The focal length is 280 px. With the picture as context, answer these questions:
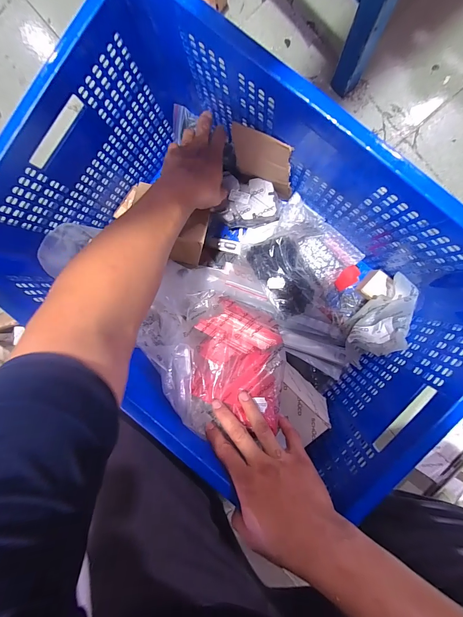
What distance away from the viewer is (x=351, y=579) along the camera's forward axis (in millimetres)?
236

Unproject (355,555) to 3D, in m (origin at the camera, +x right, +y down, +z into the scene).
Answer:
(0.108, 0.215, 0.247)

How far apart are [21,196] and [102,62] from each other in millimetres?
201

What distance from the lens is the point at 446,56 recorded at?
564 mm

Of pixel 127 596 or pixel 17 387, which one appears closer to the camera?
pixel 17 387

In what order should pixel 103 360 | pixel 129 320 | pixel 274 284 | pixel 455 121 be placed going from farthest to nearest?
pixel 455 121
pixel 274 284
pixel 129 320
pixel 103 360

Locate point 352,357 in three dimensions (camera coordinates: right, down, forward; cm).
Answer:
(21.9, 8.9, 51.2)

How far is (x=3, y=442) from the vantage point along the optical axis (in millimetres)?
169

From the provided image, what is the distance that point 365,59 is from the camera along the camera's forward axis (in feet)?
1.600

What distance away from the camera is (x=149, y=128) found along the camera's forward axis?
19.82 inches

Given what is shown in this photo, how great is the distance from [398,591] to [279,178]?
523 millimetres

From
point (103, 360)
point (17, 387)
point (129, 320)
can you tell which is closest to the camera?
point (17, 387)

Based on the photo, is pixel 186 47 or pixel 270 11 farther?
pixel 270 11

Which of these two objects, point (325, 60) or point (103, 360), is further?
point (325, 60)

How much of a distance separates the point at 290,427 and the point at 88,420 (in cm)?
25.1

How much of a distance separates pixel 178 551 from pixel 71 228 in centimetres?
51.8

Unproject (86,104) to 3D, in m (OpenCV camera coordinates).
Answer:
(-0.192, -0.271, 0.375)

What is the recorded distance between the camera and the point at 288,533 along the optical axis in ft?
0.884

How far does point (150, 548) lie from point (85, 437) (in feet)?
0.799

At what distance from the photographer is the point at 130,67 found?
0.394 m

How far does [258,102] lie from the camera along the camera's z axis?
1.170 feet

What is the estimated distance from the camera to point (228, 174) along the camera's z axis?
532 mm

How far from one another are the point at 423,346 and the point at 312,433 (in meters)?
0.211
